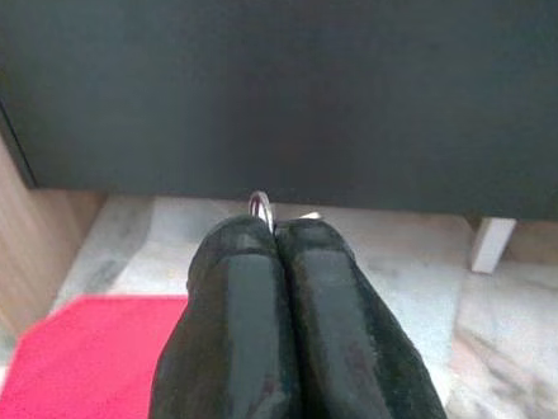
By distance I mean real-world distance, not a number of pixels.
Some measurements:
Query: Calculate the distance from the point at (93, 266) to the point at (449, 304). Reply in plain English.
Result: Best guess: 65.3 cm.
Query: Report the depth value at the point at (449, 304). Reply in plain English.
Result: About 88.5 cm.
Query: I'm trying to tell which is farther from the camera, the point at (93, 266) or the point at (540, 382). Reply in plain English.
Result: That's the point at (93, 266).
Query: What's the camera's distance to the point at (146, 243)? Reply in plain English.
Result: 99.9 cm, roughly.
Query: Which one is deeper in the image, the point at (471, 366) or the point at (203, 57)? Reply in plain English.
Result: The point at (471, 366).
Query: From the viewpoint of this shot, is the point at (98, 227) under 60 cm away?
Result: no
